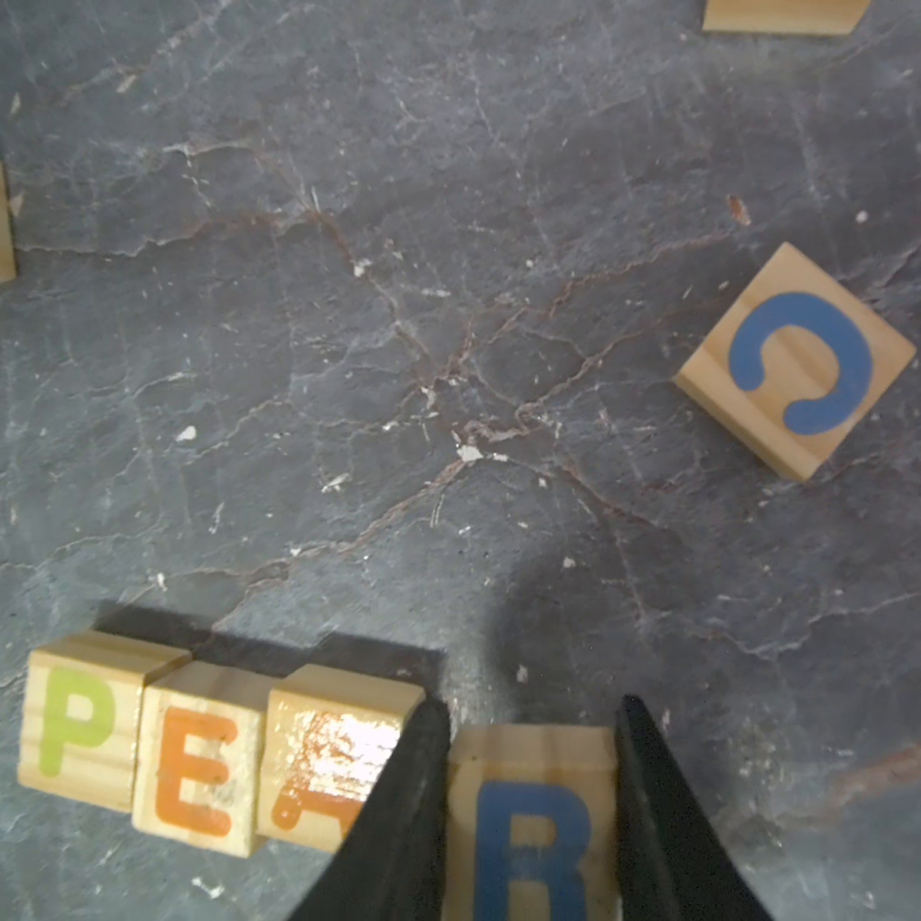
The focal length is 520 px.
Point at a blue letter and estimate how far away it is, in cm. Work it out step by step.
Pixel: (549, 865)
Opposite edges: (476, 850), (583, 854)
Apparent size = √((583 - 476)² + (854 - 850)²) = 107 px
True size ≈ 1.4 cm
Distance = focal length · true size / apparent size = 520 · 1.4 / 107 = 6.8 cm
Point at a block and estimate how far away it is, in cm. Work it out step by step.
Pixel: (800, 356)
Opposite edges: (728, 310), (858, 419)
Apparent size = √((858 - 728)² + (419 - 310)²) = 170 px
True size ≈ 3.0 cm
Distance = focal length · true size / apparent size = 520 · 3.0 / 170 = 9.2 cm
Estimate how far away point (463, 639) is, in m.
0.12
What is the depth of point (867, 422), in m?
0.11
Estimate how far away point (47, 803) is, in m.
0.13
